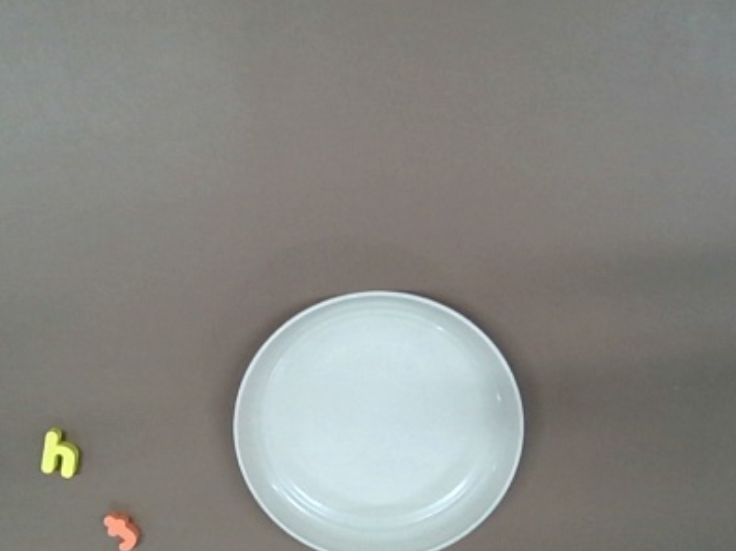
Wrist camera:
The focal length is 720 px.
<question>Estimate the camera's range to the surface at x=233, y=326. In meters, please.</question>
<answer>0.500m</answer>
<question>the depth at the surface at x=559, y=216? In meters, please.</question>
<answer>0.484m</answer>
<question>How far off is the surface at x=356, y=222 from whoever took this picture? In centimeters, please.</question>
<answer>48.6cm</answer>
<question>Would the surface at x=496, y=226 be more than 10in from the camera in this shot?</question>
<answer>Yes</answer>
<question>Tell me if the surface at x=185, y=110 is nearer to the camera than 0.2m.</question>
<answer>No</answer>
